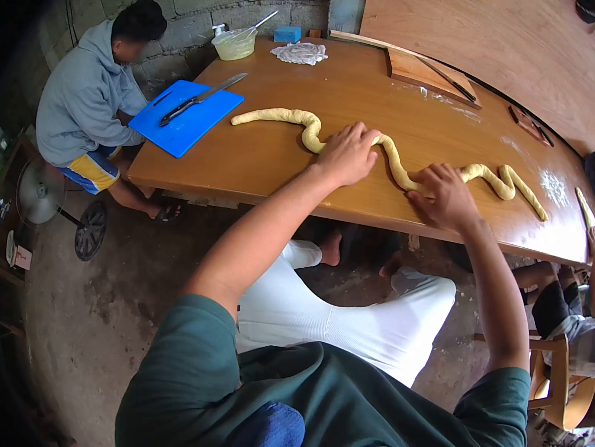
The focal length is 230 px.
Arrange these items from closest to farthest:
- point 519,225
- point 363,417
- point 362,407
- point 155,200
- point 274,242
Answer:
point 363,417 → point 362,407 → point 274,242 → point 519,225 → point 155,200

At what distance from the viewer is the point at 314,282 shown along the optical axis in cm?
115.3

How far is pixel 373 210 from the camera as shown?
1.320ft

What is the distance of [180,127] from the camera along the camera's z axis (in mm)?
497

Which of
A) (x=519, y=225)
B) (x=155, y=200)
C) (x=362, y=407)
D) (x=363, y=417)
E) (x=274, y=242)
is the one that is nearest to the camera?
(x=363, y=417)

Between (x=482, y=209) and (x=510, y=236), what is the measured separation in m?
0.11

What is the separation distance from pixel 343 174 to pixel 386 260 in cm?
81.7

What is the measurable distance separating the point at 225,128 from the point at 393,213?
419mm

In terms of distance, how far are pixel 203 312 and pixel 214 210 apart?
1202mm

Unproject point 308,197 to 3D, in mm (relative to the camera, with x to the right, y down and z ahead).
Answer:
(17, -40, 359)

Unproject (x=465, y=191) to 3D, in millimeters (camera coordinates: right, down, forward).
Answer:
(302, -60, 330)

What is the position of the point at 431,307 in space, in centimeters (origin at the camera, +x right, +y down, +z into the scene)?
(35.7, 23.0, 51.4)

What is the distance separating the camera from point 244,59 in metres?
0.66

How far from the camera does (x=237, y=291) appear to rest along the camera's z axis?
0.30m

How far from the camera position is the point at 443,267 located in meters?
1.12

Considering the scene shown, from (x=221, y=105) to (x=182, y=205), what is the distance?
1.00 meters

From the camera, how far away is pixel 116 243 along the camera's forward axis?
124.6 centimetres

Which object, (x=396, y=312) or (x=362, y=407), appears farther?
(x=396, y=312)

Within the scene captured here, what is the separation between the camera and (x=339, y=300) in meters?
1.11

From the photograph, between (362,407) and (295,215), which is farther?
(295,215)

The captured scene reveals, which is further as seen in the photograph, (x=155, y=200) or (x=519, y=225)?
(x=155, y=200)

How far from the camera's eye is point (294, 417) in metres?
0.18

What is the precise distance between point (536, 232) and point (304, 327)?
2.274 ft
